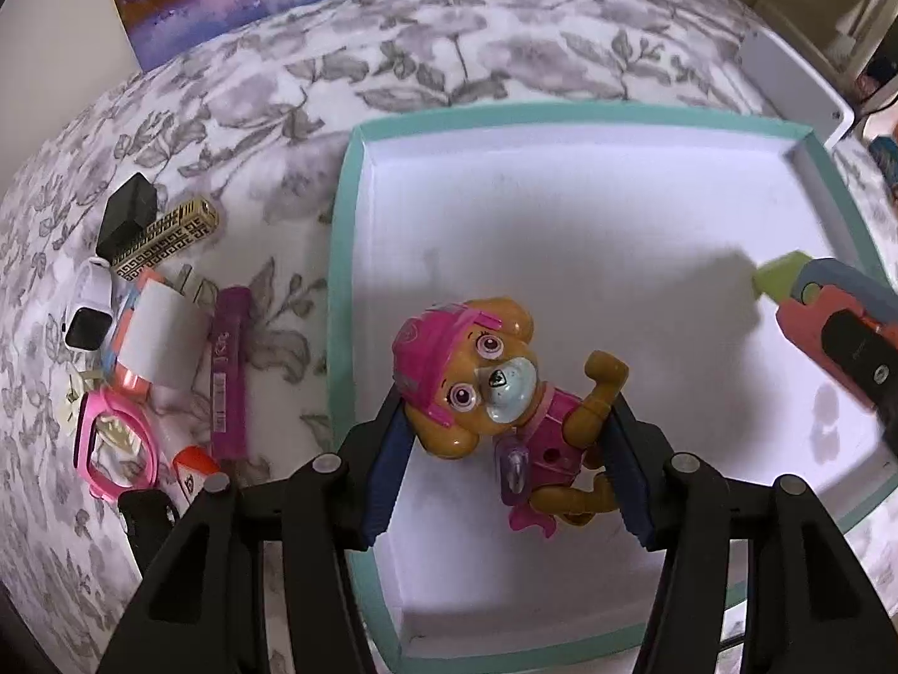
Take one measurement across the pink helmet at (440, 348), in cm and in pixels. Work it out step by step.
Physical size ≈ 2.8 cm
Edge pixels: (412, 405), (462, 304)
Apparent size = sqrt((462 - 412)^2 + (405 - 304)^2) = 113 px
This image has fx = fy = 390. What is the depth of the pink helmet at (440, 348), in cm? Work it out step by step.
Depth = focal length * physical size / apparent size = 390 * 2.8 / 113 = 9.7 cm
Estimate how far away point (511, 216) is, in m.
0.17
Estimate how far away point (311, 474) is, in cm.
7.0
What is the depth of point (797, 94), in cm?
20.5
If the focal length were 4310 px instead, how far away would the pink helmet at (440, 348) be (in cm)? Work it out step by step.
Depth = focal length * physical size / apparent size = 4310 * 2.8 / 113 = 106.8 cm
